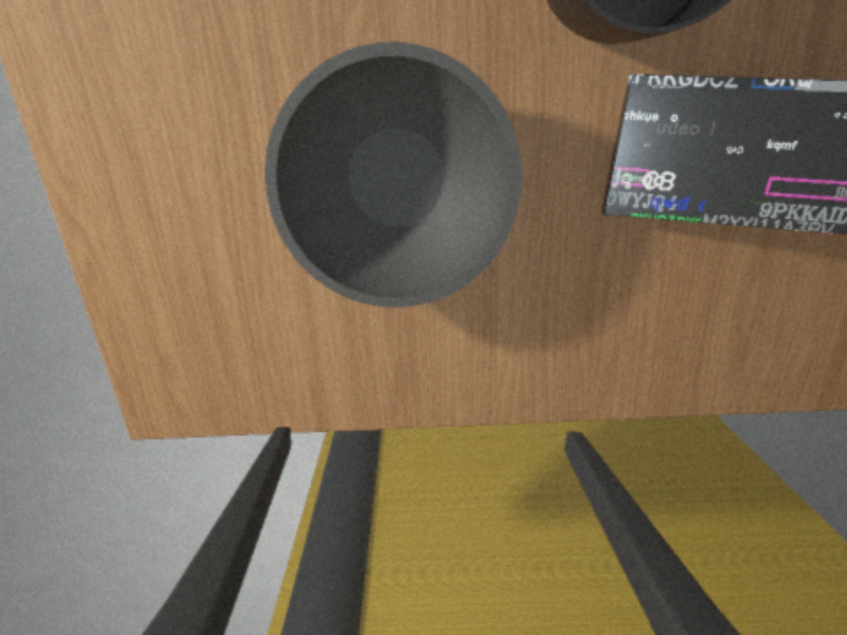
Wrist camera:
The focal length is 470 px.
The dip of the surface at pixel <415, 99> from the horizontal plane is 47 deg.
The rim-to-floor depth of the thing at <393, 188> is 3.5 centimeters.
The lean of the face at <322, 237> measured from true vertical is 35 deg.
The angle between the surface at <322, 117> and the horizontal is 54 deg.
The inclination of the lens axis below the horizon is 68 deg.
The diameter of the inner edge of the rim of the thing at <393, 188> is 9.9 centimeters.
